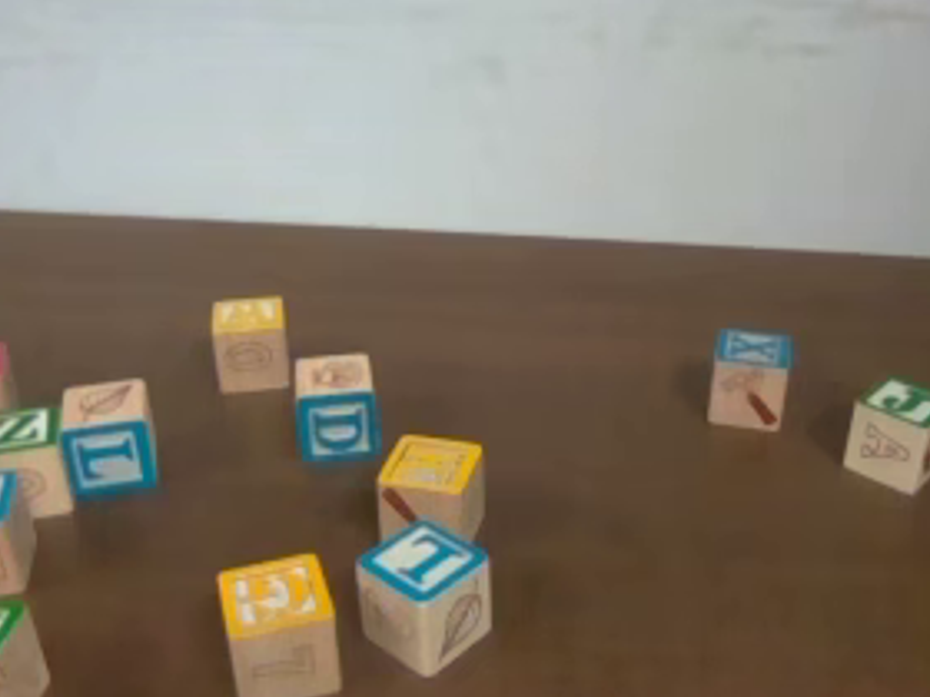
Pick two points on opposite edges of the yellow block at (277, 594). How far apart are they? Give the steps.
Physical span ≈ 2.9 cm
Edges: (224, 606), (325, 585)
Span in the image = √((325 − 224)² + (606 − 585)²) = 103 px
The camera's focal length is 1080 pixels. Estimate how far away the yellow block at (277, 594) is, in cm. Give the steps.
Distance from the camera = focal length × physical span ÷ span in the image = 1080 × 2.9 ÷ 103 = 30.4 cm
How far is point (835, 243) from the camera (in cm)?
62.7
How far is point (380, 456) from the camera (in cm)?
43.9
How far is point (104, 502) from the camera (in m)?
0.41
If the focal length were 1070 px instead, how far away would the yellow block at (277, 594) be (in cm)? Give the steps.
Distance from the camera = focal length × physical span ÷ span in the image = 1070 × 2.9 ÷ 103 = 30.1 cm
